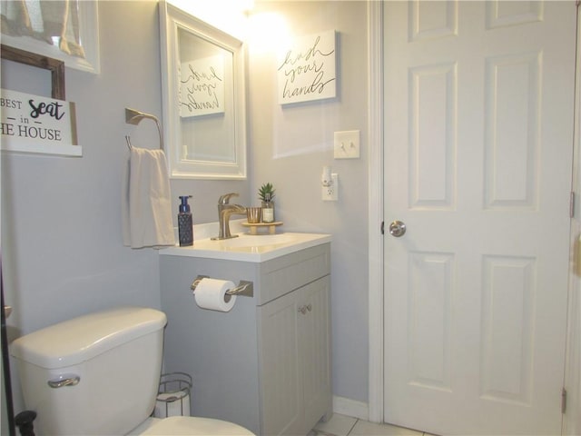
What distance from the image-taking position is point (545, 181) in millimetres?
1533

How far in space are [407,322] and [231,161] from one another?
1161mm

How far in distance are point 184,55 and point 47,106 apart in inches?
27.4

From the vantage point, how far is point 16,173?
3.67ft

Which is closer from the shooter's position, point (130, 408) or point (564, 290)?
point (130, 408)

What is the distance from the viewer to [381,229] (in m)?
1.82

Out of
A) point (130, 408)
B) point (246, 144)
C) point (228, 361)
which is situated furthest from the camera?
point (246, 144)

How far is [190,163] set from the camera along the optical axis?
5.66ft

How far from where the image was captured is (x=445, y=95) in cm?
168

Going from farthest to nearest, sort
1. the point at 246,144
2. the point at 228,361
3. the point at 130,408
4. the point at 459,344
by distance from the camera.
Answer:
1. the point at 246,144
2. the point at 459,344
3. the point at 228,361
4. the point at 130,408

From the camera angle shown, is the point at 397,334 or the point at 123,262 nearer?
the point at 123,262

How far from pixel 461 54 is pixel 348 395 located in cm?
166

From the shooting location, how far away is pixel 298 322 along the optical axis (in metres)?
1.60

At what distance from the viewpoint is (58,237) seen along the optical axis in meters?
1.23

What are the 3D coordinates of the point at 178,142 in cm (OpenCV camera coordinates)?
(-48, -33, 167)

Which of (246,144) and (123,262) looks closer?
(123,262)

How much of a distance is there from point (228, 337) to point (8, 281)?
703mm

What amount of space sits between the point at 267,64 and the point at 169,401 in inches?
64.2

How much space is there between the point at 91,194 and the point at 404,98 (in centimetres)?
135

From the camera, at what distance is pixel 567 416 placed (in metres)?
1.55

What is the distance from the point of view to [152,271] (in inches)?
60.9

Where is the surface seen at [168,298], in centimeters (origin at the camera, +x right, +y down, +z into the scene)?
(-49, 32, 156)

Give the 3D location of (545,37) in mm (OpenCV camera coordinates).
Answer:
(981, -694, 1500)
